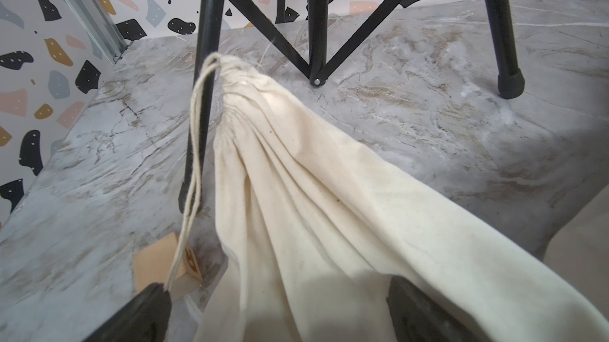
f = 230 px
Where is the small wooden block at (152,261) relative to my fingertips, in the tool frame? 8.1 cm to the left, 3.2 cm down, 4.3 cm forward
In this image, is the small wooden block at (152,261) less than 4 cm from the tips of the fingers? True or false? false
